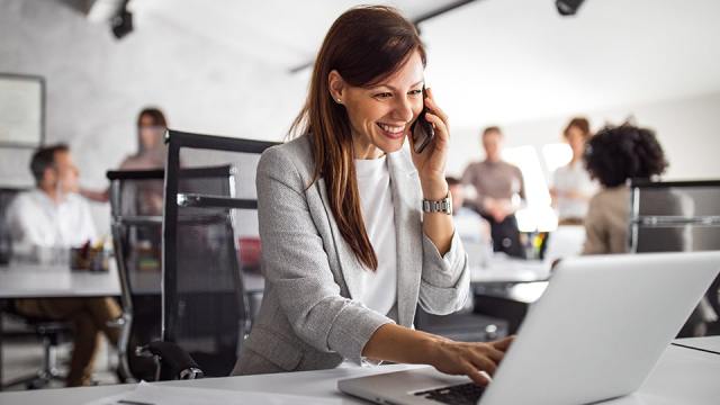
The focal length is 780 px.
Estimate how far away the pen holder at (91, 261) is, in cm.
344.9
